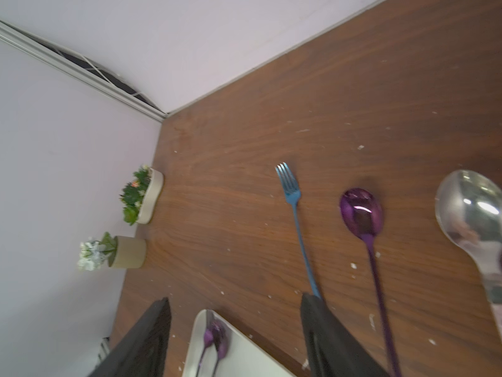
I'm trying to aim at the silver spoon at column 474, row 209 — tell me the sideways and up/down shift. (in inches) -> 7.6 inches right, 0.1 inches up
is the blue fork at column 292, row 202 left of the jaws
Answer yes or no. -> No
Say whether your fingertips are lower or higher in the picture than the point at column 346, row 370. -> Higher
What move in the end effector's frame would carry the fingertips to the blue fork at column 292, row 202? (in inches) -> 3.7 inches right, 2.4 inches down, 7.8 inches forward
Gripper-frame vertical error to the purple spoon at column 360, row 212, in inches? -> 1.2 inches down
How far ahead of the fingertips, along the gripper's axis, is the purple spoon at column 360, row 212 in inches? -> Approximately 5.0 inches
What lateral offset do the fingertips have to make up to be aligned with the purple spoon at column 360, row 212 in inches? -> 5.6 inches right
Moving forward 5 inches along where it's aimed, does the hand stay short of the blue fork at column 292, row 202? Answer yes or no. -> Yes
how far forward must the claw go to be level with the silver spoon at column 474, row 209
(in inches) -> Approximately 3.1 inches
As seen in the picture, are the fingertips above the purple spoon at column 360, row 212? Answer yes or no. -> No
